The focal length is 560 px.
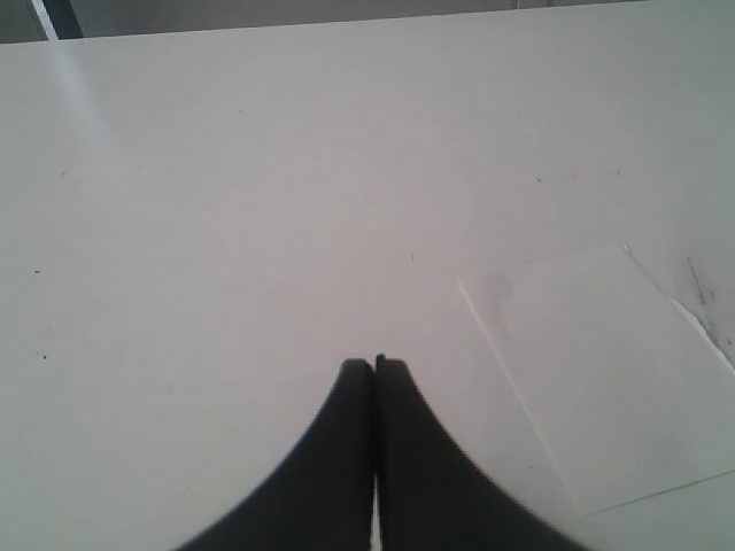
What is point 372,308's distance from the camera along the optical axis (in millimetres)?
314

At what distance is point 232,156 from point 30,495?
10.78 inches

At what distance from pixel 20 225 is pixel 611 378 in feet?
1.24

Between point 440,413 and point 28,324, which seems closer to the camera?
point 440,413

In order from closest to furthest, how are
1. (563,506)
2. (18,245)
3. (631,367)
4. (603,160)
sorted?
(563,506), (631,367), (18,245), (603,160)

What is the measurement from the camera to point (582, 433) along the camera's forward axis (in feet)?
0.83

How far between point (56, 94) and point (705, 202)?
55.7 cm

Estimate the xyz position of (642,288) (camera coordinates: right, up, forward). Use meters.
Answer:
(0.154, -0.022, 0.317)

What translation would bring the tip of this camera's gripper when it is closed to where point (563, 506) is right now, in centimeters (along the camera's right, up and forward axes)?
(7.7, -7.1, 10.8)

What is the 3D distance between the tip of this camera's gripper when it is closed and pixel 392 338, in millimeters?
178

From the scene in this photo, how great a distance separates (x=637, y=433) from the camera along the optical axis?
0.25 m

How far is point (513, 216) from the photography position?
37.2 cm

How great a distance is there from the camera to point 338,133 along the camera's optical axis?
1.537 ft

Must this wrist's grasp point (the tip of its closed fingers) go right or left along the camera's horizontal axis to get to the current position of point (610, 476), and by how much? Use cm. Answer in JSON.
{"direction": "right", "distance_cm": 9.9}

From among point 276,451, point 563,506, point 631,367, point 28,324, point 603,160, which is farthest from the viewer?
point 603,160

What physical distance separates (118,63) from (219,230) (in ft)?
1.09

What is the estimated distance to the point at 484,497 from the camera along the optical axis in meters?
0.07

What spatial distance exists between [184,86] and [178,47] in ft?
0.35

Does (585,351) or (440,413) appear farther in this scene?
(585,351)

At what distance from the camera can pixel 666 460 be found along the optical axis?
24.1 cm

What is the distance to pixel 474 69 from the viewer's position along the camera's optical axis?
55.5 cm

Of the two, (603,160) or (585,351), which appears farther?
(603,160)

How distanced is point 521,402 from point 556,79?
1.199ft

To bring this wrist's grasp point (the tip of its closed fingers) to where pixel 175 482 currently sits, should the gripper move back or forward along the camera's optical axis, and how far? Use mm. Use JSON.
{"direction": "forward", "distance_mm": 122}

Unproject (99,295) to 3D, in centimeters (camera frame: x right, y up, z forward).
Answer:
(-15.5, -2.6, 33.0)

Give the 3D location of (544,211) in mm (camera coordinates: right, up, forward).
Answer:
(118, 25, 375)

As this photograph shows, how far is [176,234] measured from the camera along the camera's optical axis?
1.217 feet
